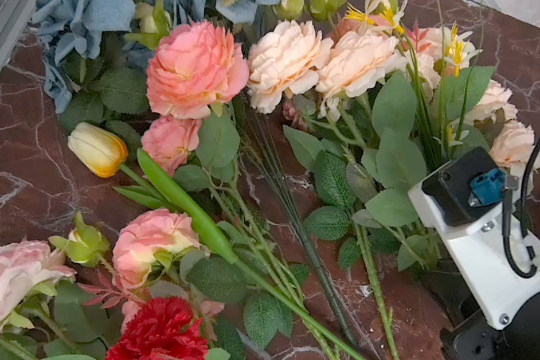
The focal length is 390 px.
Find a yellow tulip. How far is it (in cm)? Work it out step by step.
Pixel: (97, 146)
Opposite edges: (73, 131), (120, 165)
Apparent size = √((120 - 73)² + (165 - 131)²) = 58 px
True size ≈ 4.3 cm
Distance = focal length · true size / apparent size = 390 · 4.3 / 58 = 28.9 cm
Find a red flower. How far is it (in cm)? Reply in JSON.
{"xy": [162, 337], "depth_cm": 22.3}
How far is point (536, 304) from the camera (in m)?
0.22
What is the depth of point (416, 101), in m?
0.31
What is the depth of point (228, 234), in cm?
31.7
